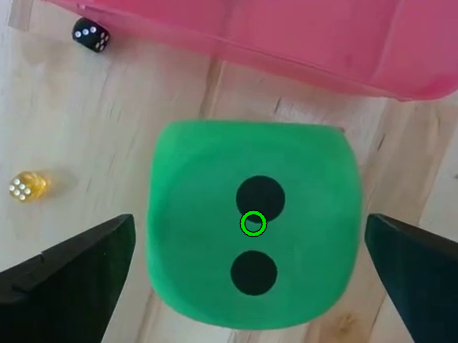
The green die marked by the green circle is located 0.4 centimeters from the end effector's fingertips.
